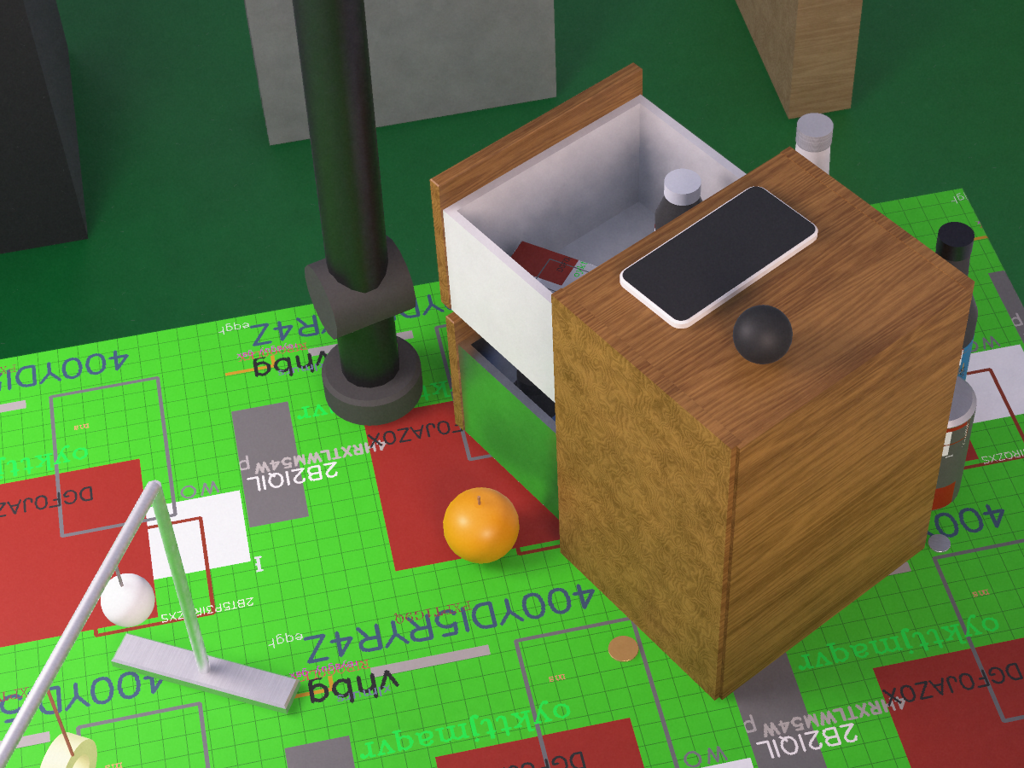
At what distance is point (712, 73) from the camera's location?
3.429m

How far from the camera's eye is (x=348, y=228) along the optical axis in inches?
68.39

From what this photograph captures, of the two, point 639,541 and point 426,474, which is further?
point 426,474

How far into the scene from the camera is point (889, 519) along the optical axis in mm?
1711

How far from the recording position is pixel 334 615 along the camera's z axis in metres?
1.777

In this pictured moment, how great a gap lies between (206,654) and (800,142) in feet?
2.138

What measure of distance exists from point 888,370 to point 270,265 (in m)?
1.768

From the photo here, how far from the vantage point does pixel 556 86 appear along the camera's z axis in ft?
11.230

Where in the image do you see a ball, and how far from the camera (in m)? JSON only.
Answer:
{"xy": [128, 600], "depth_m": 1.523}

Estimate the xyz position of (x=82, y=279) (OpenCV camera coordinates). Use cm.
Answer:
(-66.0, -16.0, 317.2)

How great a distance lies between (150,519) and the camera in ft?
6.080

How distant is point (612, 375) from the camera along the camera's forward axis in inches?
61.02

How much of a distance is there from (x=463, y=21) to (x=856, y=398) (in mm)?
1837

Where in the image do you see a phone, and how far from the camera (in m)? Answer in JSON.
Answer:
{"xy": [718, 257], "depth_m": 1.571}

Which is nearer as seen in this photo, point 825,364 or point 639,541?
point 825,364

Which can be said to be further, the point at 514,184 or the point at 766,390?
the point at 514,184

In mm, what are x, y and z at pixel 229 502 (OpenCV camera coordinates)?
(-254, 107, 1862)

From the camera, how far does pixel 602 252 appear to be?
1.810 metres

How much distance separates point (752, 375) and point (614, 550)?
271mm
